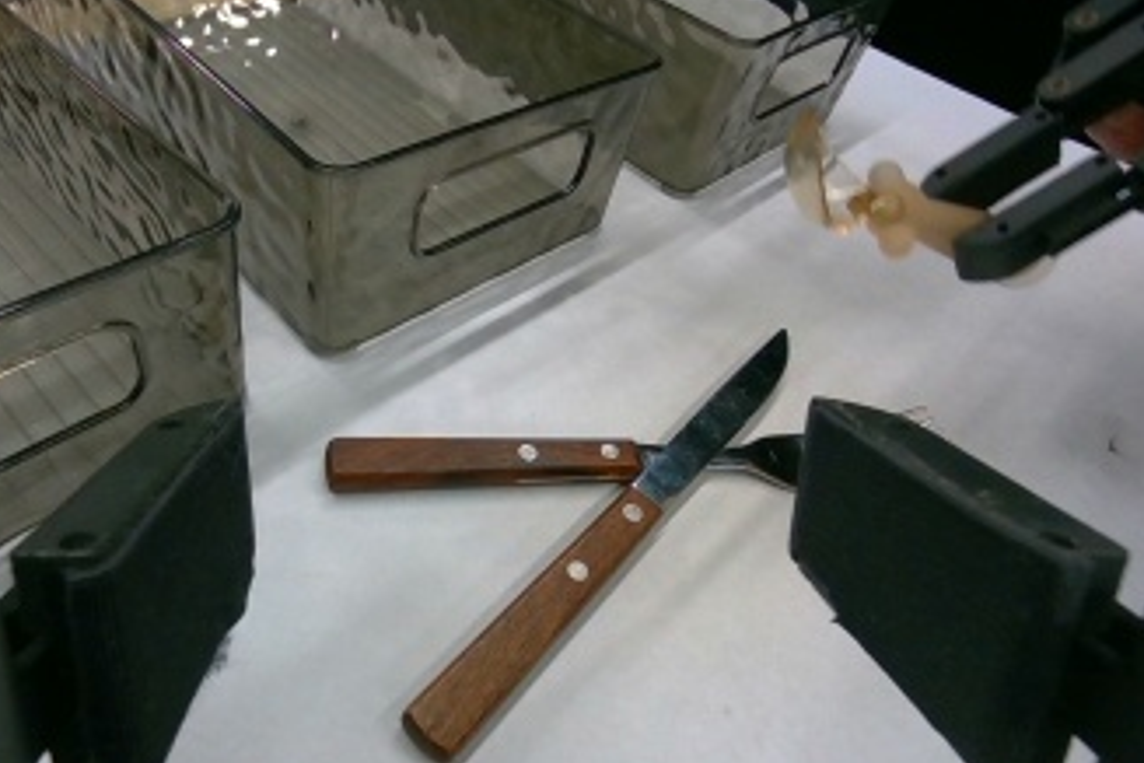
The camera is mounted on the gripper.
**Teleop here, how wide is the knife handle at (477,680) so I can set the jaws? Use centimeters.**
1.4 cm

